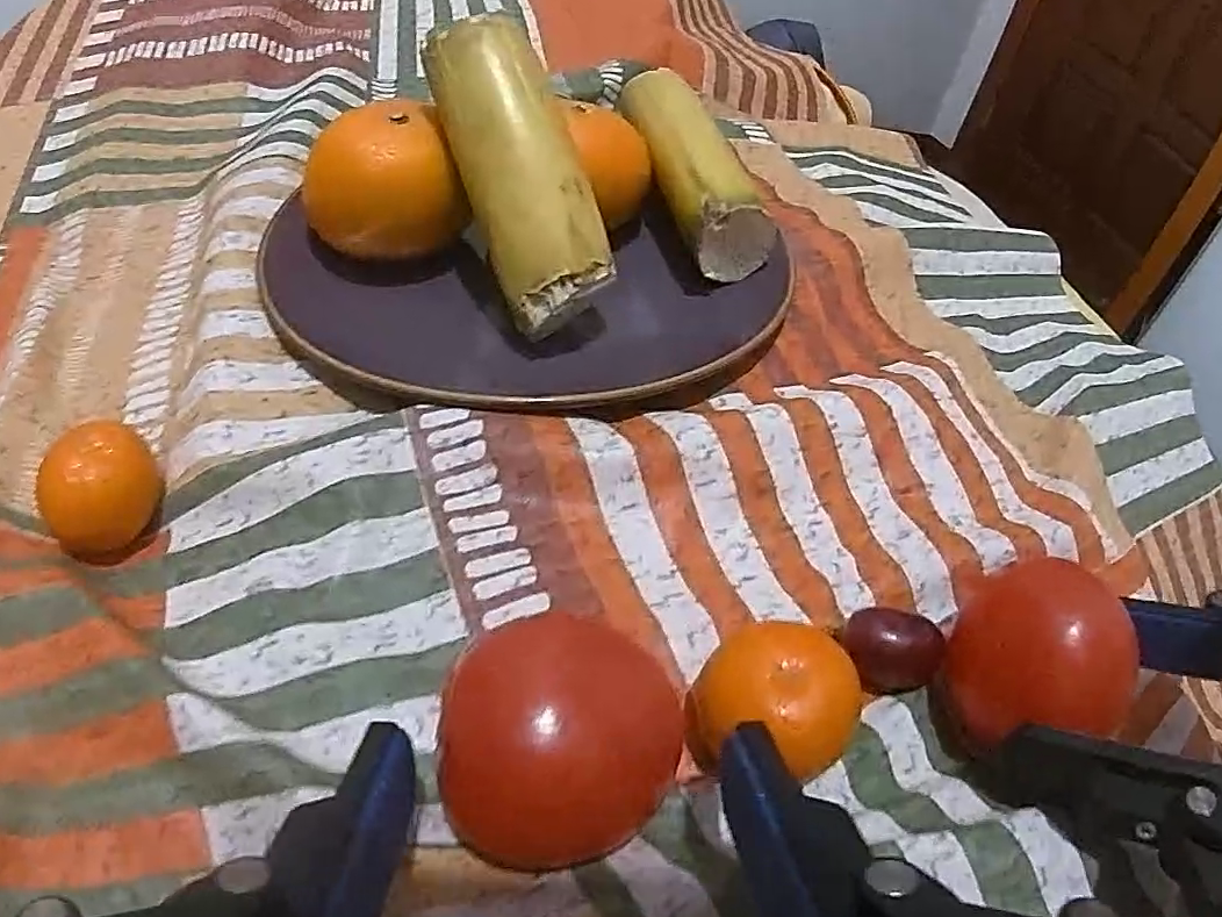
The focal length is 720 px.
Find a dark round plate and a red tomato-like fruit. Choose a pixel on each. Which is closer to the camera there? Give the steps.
Dark round plate: at (424, 329), depth ≈ 21.7 cm
Red tomato-like fruit: at (559, 722), depth ≈ 10.9 cm
Depths: 10.9 < 21.7
Answer: red tomato-like fruit
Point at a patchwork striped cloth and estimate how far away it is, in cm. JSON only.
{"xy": [139, 749], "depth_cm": 12.8}
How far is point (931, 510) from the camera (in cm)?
19.0
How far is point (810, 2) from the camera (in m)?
1.261
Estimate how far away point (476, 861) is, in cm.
12.1
